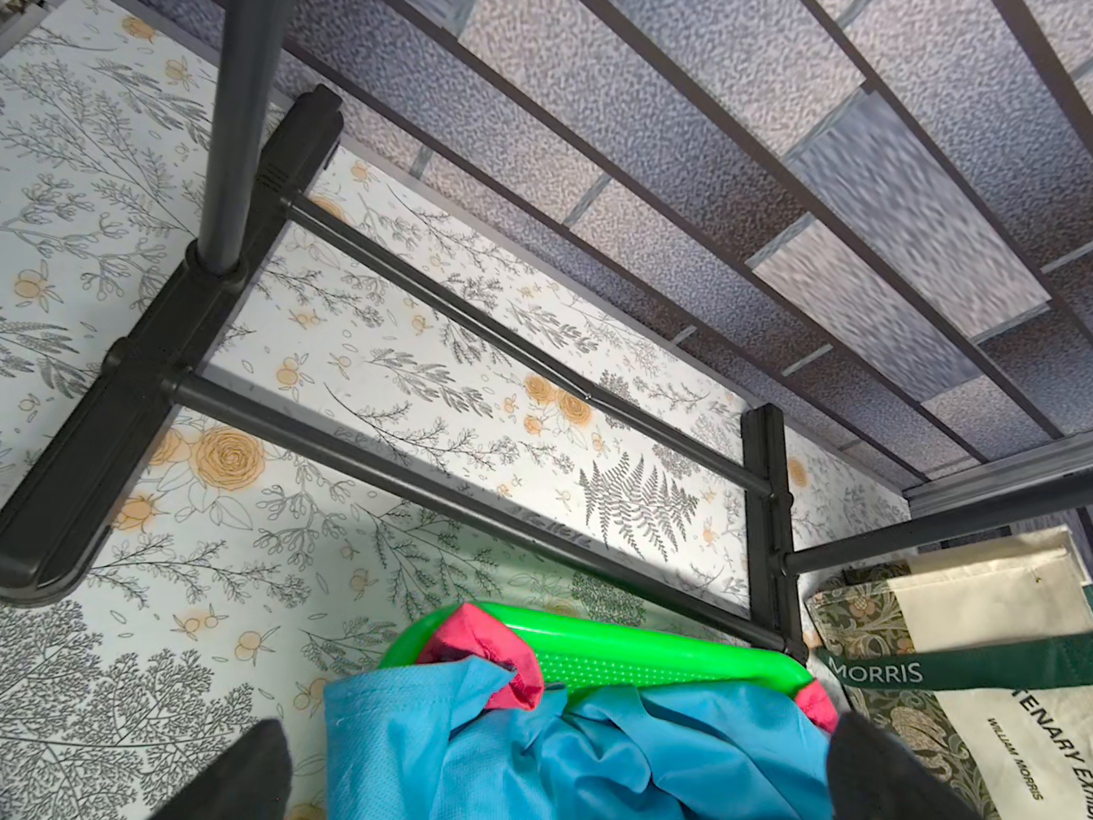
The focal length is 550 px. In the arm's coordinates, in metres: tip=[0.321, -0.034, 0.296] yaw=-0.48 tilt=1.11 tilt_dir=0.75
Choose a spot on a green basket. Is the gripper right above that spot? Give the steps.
Green basket: at (590, 653)
Going straight down, the gripper lands at: (258, 763)
Offset right in the image ≈ 0.163 m
Offset up in the image ≈ 0.057 m
Image right, in the arm's axes = (cos(yaw), sin(yaw)) = (cos(-0.48), sin(-0.48)) = (0.887, -0.462)
Image up, in the arm's axes = (-sin(yaw), cos(yaw)) = (0.462, 0.887)
Move = offset right * image right + offset up * image up = 0.163 * (0.887, -0.462) + 0.057 * (0.462, 0.887) = (0.171, -0.025) m
New position = tip + move = (0.321, -0.034) + (0.171, -0.025) = (0.492, -0.059) m
Distance to move = sqrt(0.171^2 + (-0.025)^2) = 0.173 m
Lined up (within 0.02 m)? 0.173 >= 0.02, so no
